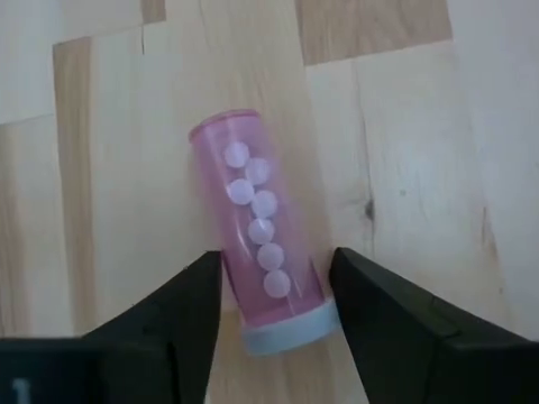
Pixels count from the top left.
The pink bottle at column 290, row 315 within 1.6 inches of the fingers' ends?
yes
